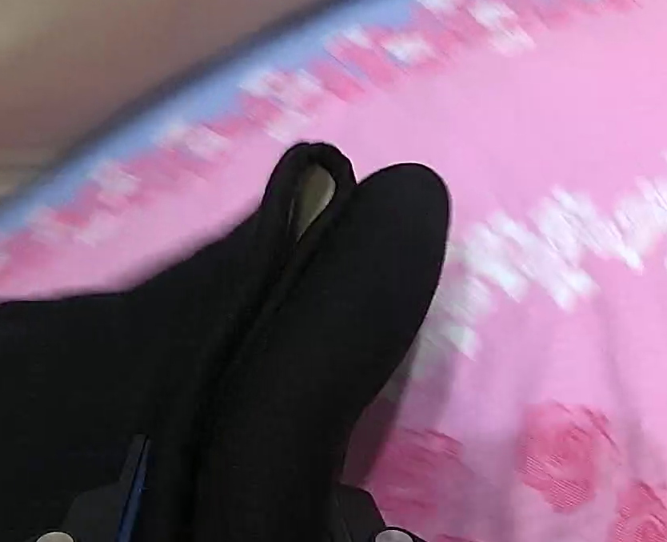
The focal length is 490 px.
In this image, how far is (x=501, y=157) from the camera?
264mm

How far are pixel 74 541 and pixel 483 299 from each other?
0.601 ft

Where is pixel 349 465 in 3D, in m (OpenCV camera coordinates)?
(0.008, 0.074, 0.180)

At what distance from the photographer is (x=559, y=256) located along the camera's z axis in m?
0.207

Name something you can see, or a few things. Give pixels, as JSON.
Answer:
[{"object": "pants", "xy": [221, 366]}]

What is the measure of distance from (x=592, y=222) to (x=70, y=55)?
456mm

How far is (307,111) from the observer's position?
378mm

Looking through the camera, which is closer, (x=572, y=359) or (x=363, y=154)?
(x=572, y=359)

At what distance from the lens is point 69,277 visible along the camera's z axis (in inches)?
14.86

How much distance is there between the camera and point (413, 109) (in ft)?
1.067

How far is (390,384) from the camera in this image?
19.8cm

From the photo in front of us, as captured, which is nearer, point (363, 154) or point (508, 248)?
point (508, 248)

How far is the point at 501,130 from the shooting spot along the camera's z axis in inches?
10.97

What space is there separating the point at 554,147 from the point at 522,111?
4.1 cm

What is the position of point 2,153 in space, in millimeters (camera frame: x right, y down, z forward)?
(-378, -153, 475)

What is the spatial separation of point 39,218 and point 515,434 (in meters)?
0.522

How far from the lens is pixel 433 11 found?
39.7 centimetres

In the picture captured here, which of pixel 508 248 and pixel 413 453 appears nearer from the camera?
pixel 413 453
